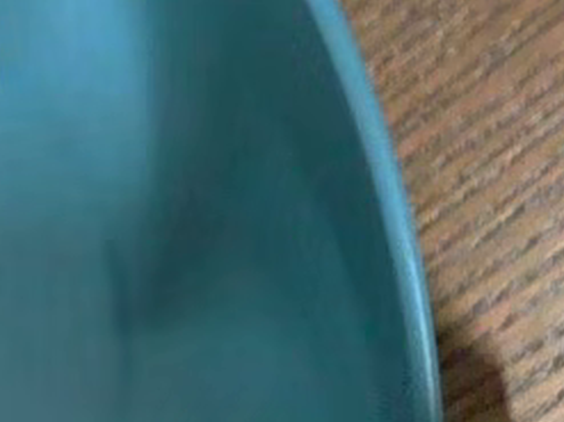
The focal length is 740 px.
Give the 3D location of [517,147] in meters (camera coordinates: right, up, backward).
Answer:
(0.034, 0.009, -0.105)

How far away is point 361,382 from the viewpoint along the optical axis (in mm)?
98

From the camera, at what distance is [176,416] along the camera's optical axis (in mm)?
108

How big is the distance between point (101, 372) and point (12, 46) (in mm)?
49

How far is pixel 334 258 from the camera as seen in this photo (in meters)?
0.097

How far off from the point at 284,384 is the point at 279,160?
1.21 inches

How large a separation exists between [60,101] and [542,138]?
69 millimetres

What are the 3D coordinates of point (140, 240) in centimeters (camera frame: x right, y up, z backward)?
(-2.0, -0.4, -10.7)

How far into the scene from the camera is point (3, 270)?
11.1 centimetres

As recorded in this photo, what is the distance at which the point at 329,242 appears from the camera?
0.320 ft

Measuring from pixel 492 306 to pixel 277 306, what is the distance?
0.104 feet

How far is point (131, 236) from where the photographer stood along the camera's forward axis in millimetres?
107

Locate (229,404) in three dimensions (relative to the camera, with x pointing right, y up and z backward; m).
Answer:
(-0.007, -0.028, -0.106)

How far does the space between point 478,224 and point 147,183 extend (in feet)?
0.157

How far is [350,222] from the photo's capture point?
0.315 ft

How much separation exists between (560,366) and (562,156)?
3.0 centimetres

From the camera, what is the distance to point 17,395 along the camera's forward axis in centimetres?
11.2

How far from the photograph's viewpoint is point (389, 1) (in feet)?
0.348
